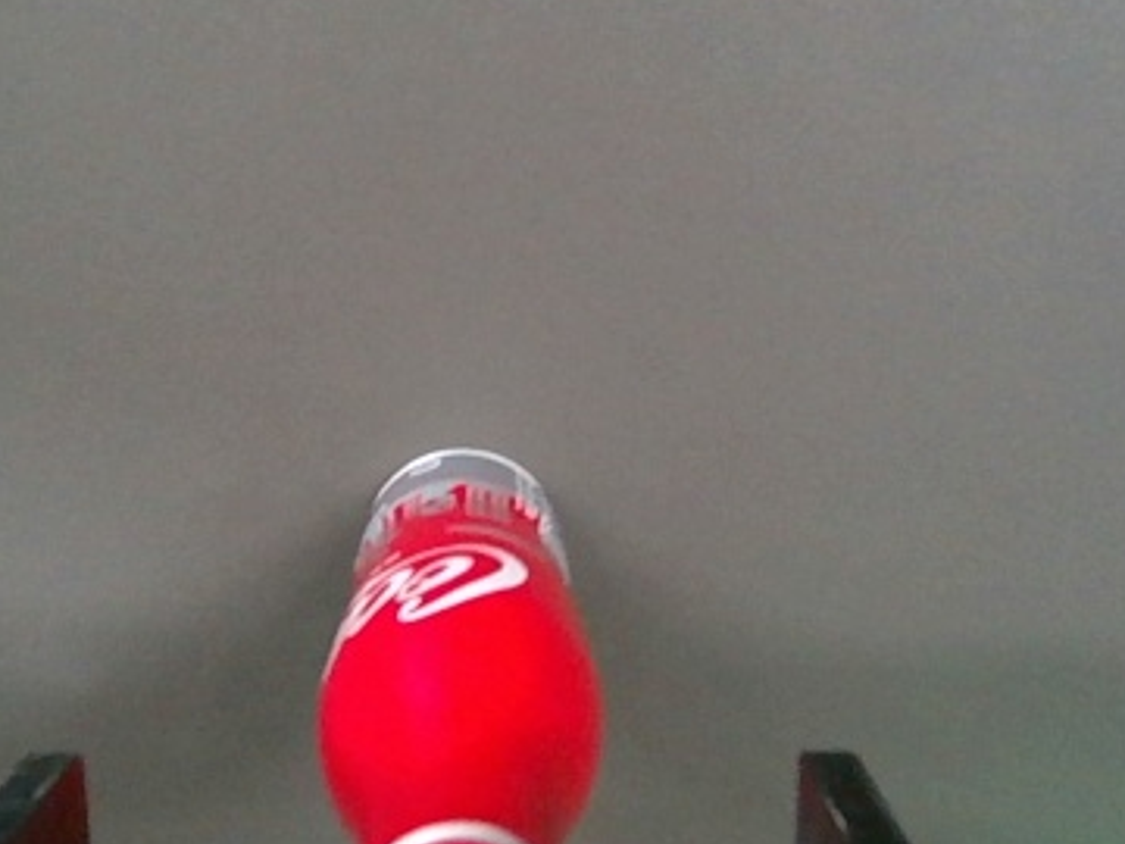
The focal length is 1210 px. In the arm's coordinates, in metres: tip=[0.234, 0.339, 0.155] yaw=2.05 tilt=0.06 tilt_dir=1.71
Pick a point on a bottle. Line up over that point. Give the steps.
Bottle: pixel (460, 711)
Where the gripper would land: (431, 654)
Offset right in the image ≈ 0.004 m
Offset up in the image ≈ -0.005 m
Image right, in the arm's axes = (cos(yaw), sin(yaw)) = (cos(2.05), sin(2.05)) = (-0.461, 0.887)
Image up, in the arm's axes = (-sin(yaw), cos(yaw)) = (-0.887, -0.461)
Move = offset right × image right + offset up × image up = 0.004 × (-0.461, 0.887) + (-0.005) × (-0.887, -0.461) = (0.003, 0.006) m
Goal = tip + move = (0.234, 0.339) + (0.003, 0.006) = (0.237, 0.345) m
Length of the move = √(0.003² + 0.006²) = 0.007 m
Lined up to begin with (within 0.02 m)? 0.007 < 0.02, so yes
